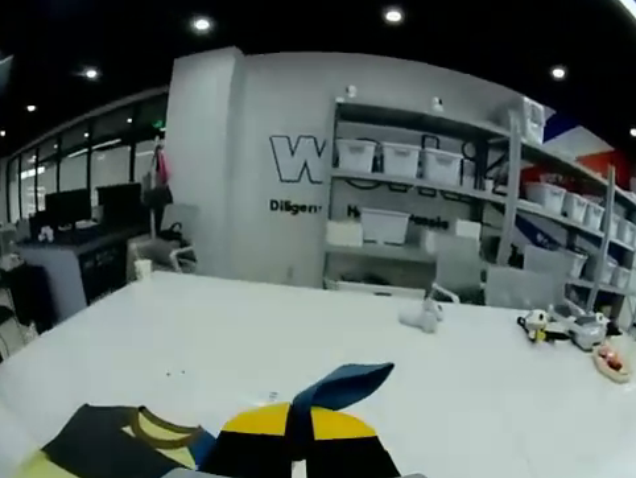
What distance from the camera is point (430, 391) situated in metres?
0.492

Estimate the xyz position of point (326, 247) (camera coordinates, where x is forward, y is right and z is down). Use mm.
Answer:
(2074, 64, 63)

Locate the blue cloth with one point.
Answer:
(342, 380)

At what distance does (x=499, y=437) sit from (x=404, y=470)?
0.215 m

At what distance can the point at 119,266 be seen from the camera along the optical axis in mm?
2050

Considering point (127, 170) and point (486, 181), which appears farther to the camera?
point (127, 170)

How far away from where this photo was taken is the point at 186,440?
312mm

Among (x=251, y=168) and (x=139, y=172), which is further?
(x=139, y=172)

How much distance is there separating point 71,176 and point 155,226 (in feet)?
8.956

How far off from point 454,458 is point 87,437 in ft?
1.996

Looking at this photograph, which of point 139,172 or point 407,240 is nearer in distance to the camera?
point 407,240

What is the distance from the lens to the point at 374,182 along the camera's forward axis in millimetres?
2546

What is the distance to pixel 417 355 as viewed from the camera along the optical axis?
626mm

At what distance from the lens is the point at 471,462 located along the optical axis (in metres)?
0.294

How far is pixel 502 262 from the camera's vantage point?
1920 millimetres

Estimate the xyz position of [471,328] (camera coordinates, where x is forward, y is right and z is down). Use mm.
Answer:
(789, 513, 273)

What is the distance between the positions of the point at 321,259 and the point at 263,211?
0.884m

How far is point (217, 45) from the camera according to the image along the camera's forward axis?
7.711ft
